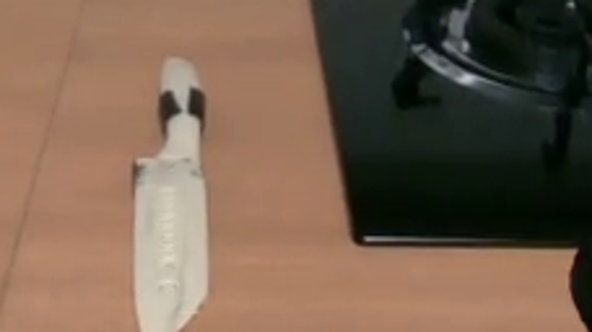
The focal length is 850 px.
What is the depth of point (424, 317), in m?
0.434
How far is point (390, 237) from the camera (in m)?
0.475
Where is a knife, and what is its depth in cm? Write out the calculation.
Pixel: (167, 180)
Edges: (133, 206), (206, 206)
Size in the image = 206 - 133 = 73 px
Physical size: about 4.1 cm
Depth = focal length * physical size / size in the image = 850 * 4.1 / 73 = 47.7 cm
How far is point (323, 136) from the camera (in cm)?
55.4
